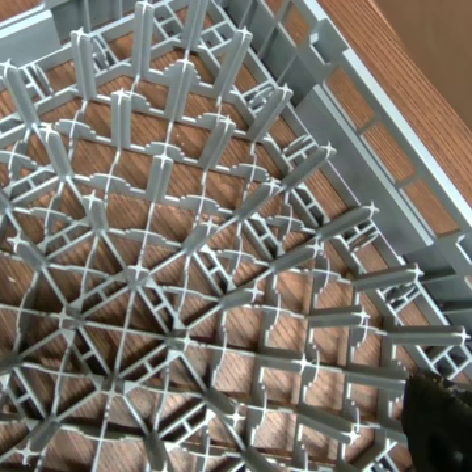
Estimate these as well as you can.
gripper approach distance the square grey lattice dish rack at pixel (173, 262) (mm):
234
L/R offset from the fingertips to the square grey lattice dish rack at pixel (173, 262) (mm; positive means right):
-23
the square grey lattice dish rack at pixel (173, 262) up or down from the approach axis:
down
